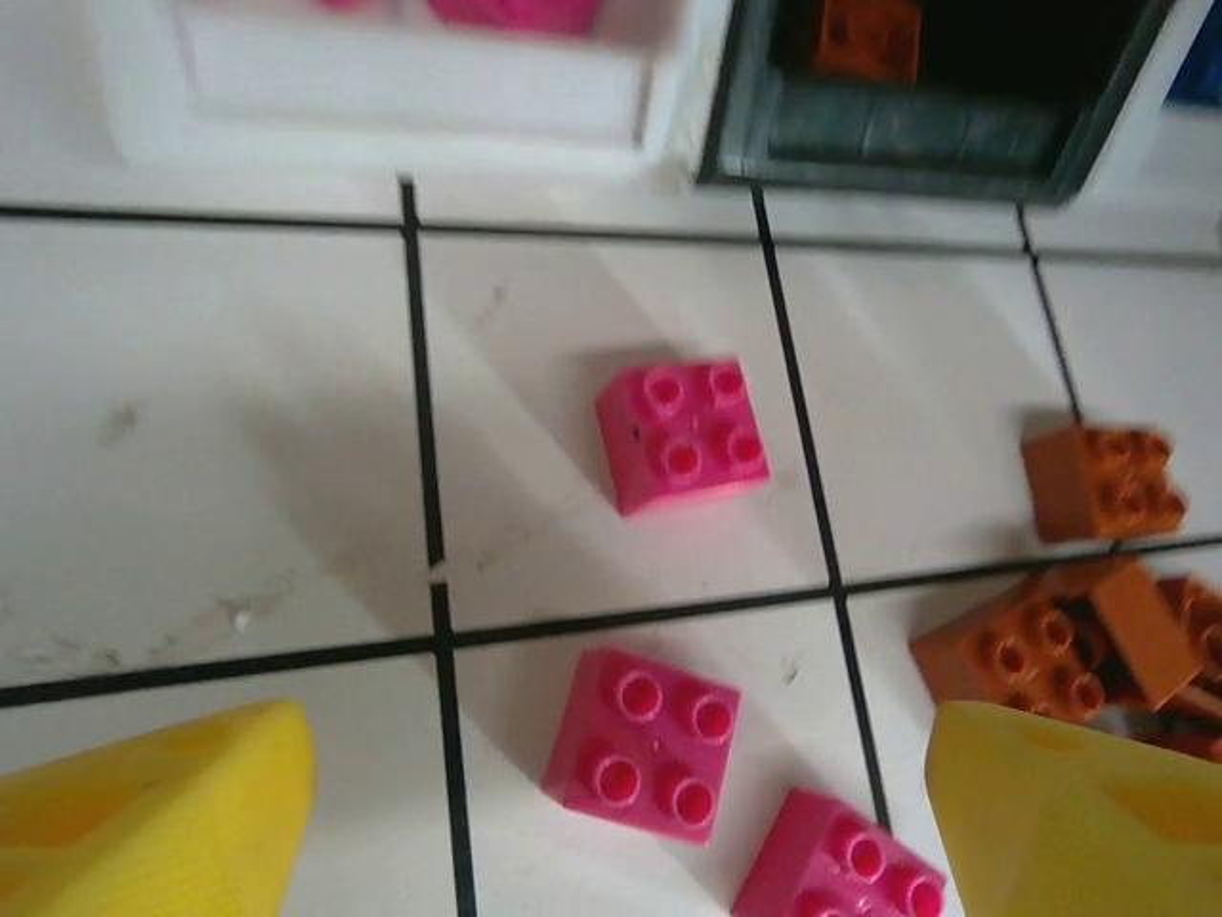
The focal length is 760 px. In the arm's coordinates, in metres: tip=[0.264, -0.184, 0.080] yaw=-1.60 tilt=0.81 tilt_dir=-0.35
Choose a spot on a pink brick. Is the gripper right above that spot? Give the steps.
Pink brick: at (841, 870)
Spot straight below the gripper: (505, 719)
Offset right in the image ≈ 0.067 m
Offset up in the image ≈ -0.029 m
Image right, in the arm's axes = (cos(yaw), sin(yaw)) = (cos(-1.60), sin(-1.60)) = (-0.029, -1.000)
Image up, in the arm's axes = (-sin(yaw), cos(yaw)) = (1.000, -0.029)
Move = offset right × image right + offset up × image up = 0.067 × (-0.029, -1.000) + (-0.029) × (1.000, -0.029) = (-0.031, -0.066) m
Goal = tip + move = (0.264, -0.184) + (-0.031, -0.066) = (0.233, -0.250) m
Length of the move = √((-0.031)² + (-0.066)²) = 0.073 m
Lined up (within 0.02 m)? 0.073 ≥ 0.02, so no
